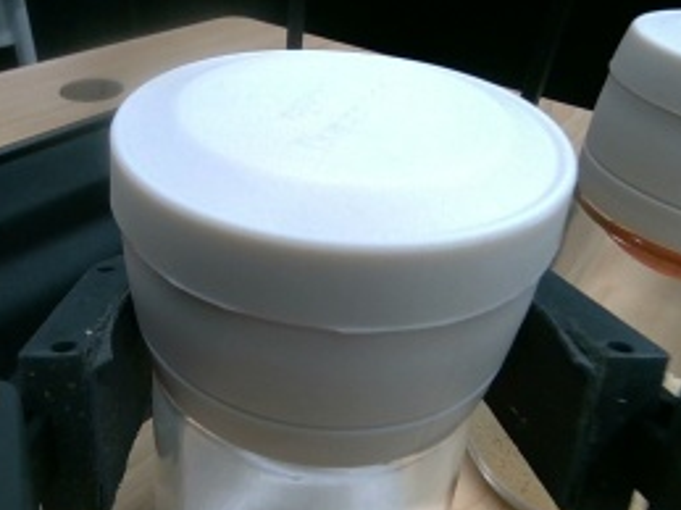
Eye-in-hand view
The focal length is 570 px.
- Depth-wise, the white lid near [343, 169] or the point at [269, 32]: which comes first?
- the white lid near [343, 169]
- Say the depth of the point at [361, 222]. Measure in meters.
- 0.053 meters
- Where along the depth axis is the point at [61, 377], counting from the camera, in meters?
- 0.063 meters
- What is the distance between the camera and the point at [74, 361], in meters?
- 0.063 meters
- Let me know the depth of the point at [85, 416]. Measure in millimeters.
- 65 millimeters
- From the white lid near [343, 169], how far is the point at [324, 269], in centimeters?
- 1.3 centimeters
